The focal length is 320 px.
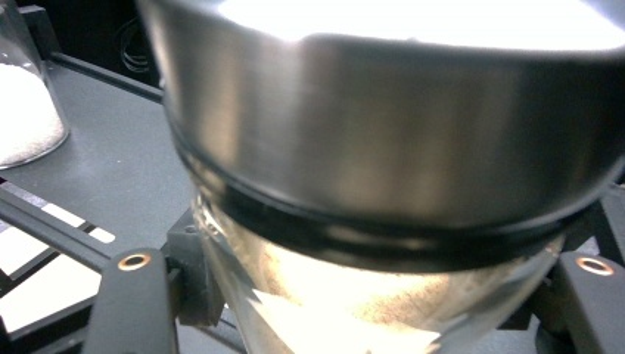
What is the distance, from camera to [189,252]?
75mm

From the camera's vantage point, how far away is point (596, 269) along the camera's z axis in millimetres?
65

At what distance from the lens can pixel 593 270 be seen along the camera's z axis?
65 mm

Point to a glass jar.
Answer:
[369, 294]

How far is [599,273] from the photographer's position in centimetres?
6.4
